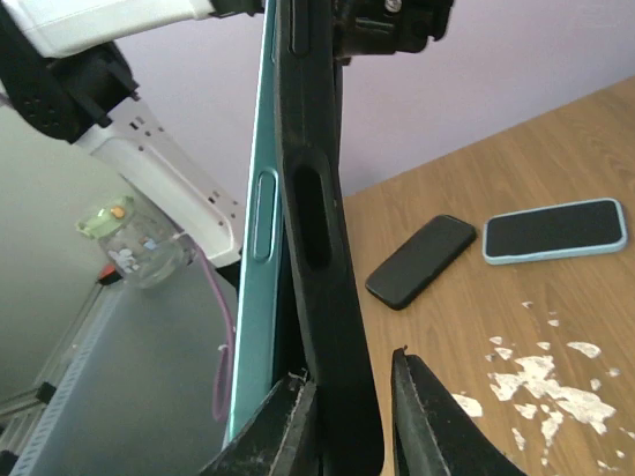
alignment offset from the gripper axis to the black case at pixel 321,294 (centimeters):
left by 0.7; up by 2.5
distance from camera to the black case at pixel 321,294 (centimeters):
8.2
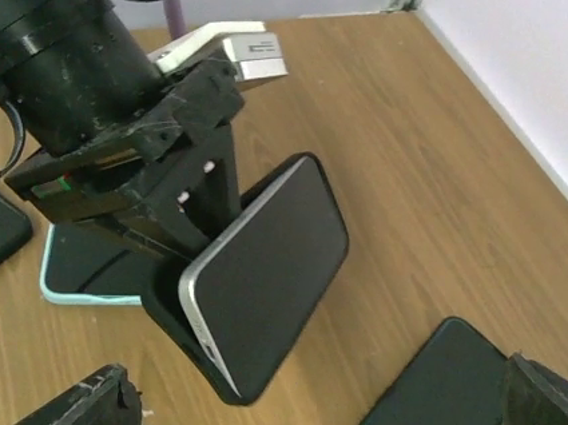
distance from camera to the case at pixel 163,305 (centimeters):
22.2
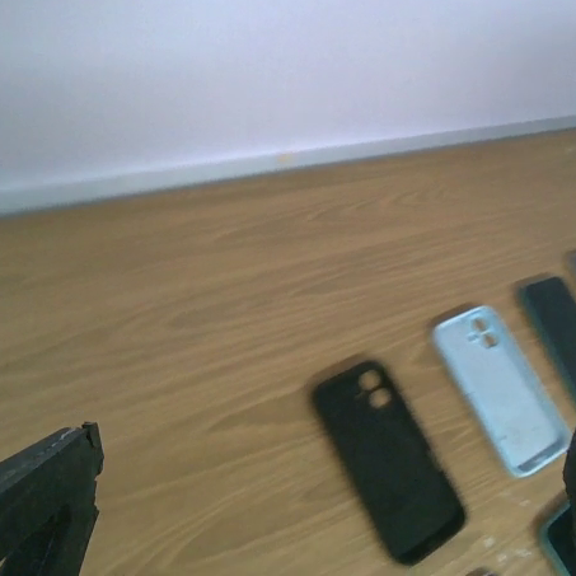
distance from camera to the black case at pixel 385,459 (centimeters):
40.2
